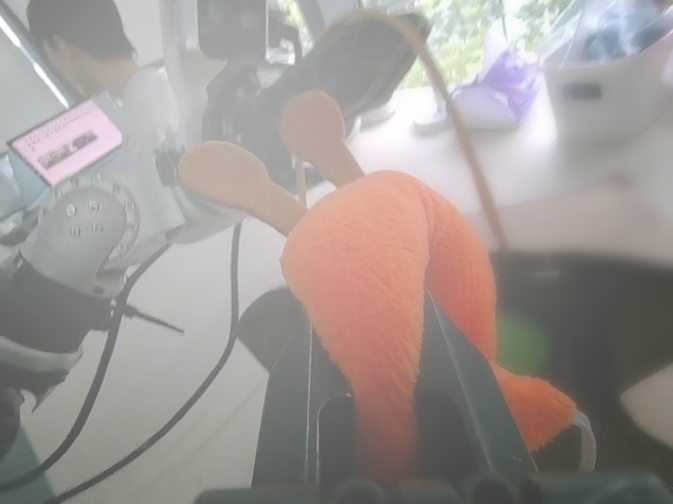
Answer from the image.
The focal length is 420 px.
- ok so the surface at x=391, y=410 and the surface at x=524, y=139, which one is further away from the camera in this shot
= surface at x=524, y=139
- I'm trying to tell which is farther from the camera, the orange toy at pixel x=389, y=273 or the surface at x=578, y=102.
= surface at x=578, y=102
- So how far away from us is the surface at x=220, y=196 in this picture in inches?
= 5.1
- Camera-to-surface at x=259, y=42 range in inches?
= 7.4
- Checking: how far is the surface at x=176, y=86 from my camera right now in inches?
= 7.6
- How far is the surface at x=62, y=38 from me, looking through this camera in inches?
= 33.8
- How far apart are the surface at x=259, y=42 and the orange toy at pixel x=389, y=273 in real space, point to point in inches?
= 6.3
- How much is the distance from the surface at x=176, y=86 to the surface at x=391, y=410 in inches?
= 7.3
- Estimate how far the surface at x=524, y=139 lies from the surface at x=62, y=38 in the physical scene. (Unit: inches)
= 36.5
